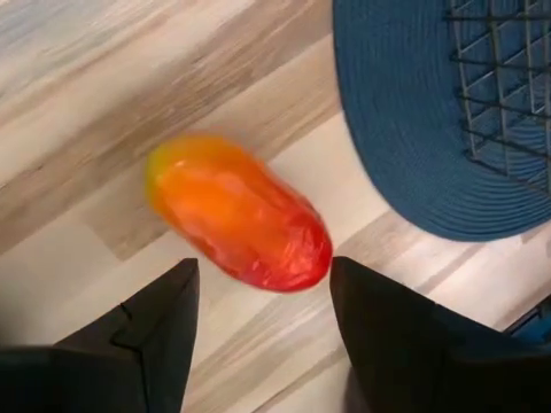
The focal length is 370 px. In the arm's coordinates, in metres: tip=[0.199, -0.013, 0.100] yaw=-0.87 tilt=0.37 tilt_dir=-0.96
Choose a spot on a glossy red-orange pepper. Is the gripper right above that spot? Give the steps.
Glossy red-orange pepper: pixel (239, 212)
Going straight down, the gripper lands at: (204, 205)
Offset right in the picture ≈ 0.015 m
Offset up in the picture ≈ -0.005 m
Picture right, in the arm's axes = (cos(yaw), sin(yaw)) = (cos(-0.87), sin(-0.87)) = (0.645, -0.764)
Picture up, in the arm's axes = (-sin(yaw), cos(yaw)) = (0.764, 0.645)
Move = offset right · picture right + offset up · picture up = 0.015 · (0.645, -0.764) + (-0.005) · (0.764, 0.645) = (0.006, -0.015) m
Goal = tip + move = (0.199, -0.013) + (0.006, -0.015) = (0.205, -0.028) m
Distance to move = √(0.006² + (-0.015)²) = 0.016 m
Lined up (within 0.02 m)? 0.016 < 0.02, so yes
